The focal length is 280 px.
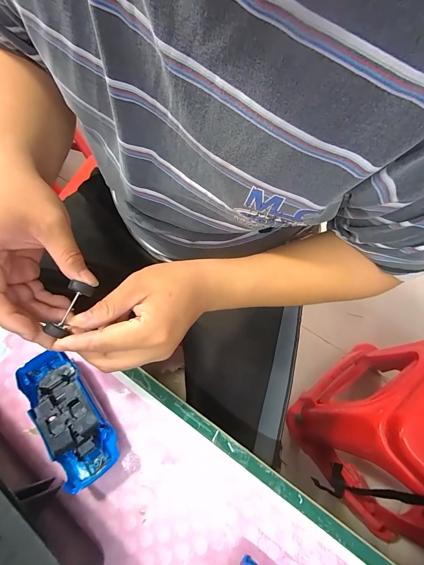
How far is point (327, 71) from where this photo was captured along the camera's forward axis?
159 millimetres

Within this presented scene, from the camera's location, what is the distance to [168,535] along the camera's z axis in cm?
26.3

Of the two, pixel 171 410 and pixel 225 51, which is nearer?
pixel 225 51

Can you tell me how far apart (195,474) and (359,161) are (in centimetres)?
31.3

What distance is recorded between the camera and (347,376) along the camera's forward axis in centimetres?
84.4

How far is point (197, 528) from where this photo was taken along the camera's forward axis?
26.6 cm

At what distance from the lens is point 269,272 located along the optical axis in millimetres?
294

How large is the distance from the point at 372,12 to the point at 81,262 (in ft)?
0.831

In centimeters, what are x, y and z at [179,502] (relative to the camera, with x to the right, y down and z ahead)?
(-3.2, 21.4, 27.3)

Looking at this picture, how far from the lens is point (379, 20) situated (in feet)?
0.454

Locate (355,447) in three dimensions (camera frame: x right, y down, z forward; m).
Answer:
(0.300, 0.346, 0.587)

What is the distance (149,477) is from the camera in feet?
0.920

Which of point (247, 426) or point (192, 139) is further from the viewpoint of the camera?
point (247, 426)

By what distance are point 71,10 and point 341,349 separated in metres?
1.097

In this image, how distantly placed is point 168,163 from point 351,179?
0.534 feet

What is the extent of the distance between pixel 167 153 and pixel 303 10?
150mm

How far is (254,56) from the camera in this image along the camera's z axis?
16.5 centimetres

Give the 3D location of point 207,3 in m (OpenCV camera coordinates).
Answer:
(-0.003, -0.154, 0.155)

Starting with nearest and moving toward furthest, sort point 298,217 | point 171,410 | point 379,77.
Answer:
point 379,77, point 298,217, point 171,410

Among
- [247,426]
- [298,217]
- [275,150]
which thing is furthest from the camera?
[247,426]

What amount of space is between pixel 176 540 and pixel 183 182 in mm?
340

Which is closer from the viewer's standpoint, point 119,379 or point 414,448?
point 119,379

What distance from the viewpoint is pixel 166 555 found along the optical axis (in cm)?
25.8
